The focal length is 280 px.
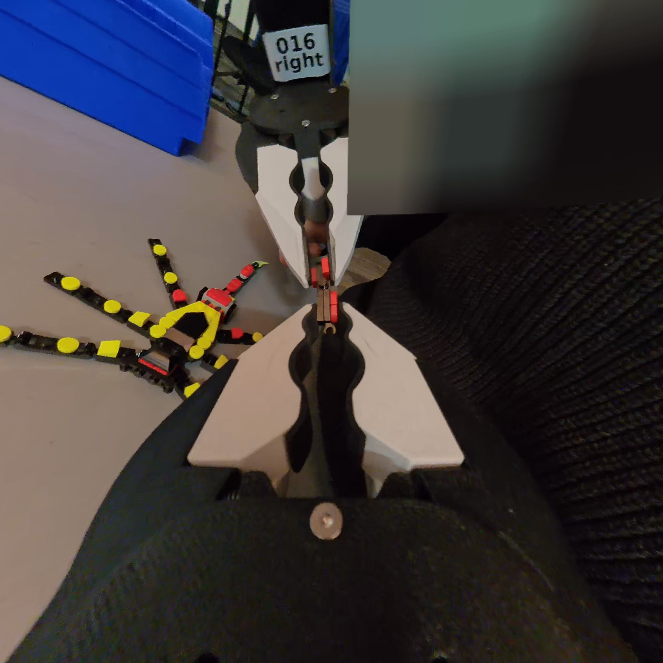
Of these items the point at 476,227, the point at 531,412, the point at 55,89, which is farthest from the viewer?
the point at 55,89

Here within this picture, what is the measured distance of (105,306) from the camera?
0.16 meters

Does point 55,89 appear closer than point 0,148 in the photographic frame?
No

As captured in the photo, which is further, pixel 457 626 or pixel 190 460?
pixel 190 460

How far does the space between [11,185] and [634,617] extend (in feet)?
1.25

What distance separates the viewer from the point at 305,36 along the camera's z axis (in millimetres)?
168

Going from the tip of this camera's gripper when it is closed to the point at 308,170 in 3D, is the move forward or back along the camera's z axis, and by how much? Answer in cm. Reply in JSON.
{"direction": "forward", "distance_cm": 3.7}

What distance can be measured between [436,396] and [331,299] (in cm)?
7.3

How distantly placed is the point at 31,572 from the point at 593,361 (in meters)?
0.23

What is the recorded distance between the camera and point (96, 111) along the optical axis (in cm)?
27.0

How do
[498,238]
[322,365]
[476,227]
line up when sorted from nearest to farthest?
[498,238] < [476,227] < [322,365]

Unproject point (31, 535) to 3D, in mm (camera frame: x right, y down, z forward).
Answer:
(-114, 78, 106)

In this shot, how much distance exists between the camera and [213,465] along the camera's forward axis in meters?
0.06

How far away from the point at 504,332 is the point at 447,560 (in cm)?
13.4

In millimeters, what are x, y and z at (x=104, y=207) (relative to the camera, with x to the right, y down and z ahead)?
(-177, -97, 217)

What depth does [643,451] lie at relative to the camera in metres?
0.10

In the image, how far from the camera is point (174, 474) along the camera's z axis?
6.1 cm

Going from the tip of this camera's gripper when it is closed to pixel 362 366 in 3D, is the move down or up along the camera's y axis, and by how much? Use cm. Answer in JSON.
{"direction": "down", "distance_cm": 2.6}

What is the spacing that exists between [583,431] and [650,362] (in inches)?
1.39

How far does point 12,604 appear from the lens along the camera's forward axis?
95 millimetres

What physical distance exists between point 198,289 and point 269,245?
114mm

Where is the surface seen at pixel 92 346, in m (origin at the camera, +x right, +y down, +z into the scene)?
(-0.127, 0.008, 0.148)

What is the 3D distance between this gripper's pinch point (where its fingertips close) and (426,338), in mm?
81

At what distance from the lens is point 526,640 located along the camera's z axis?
0.125 ft

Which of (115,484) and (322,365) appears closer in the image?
(115,484)

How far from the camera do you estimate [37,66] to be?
9.41 inches

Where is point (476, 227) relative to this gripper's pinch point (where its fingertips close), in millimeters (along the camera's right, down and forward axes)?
(96, -54, 32)
